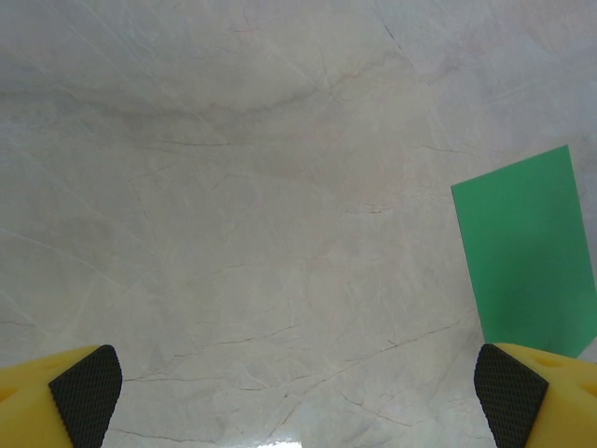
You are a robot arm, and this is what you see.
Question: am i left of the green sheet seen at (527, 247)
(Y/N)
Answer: Y

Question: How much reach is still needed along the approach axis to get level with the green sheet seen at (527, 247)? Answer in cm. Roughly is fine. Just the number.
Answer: 18

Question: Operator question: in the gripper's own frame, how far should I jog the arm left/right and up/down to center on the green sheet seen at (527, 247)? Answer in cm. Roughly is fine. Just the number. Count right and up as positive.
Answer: (18, -7)

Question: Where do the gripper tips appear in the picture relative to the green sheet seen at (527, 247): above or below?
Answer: below

